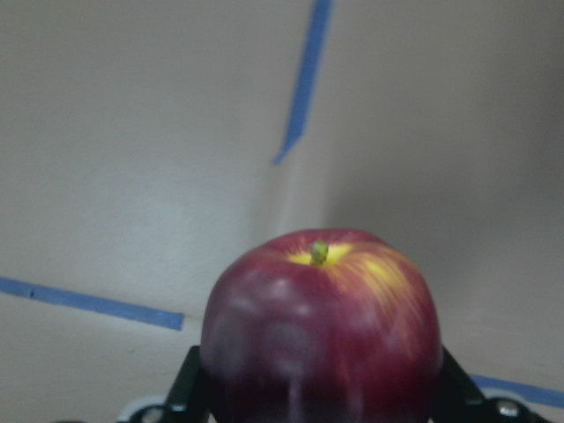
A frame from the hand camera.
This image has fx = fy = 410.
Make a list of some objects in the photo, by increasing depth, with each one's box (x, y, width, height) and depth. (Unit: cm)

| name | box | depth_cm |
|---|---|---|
| blue tape strip | [273, 0, 60, 165] | 20.7 |
| blue tape strip | [471, 375, 93, 34] | 22.6 |
| blue tape strip | [0, 277, 183, 53] | 24.2 |

